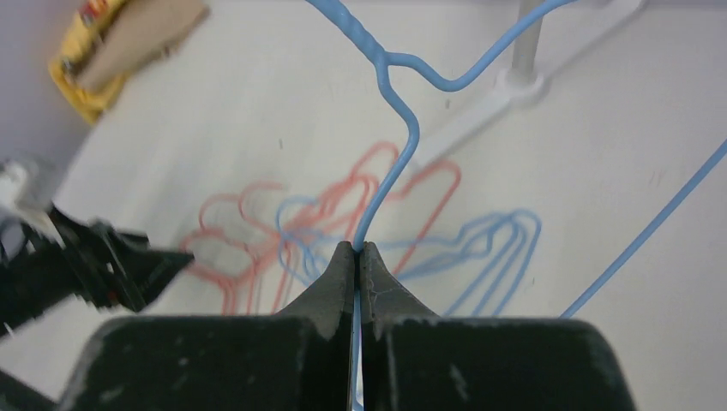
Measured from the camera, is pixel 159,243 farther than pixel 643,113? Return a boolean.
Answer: True
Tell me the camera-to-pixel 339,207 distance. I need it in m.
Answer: 0.473 m
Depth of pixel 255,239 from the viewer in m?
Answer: 0.487 m
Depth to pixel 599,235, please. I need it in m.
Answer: 0.387 m
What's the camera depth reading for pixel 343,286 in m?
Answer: 0.096 m
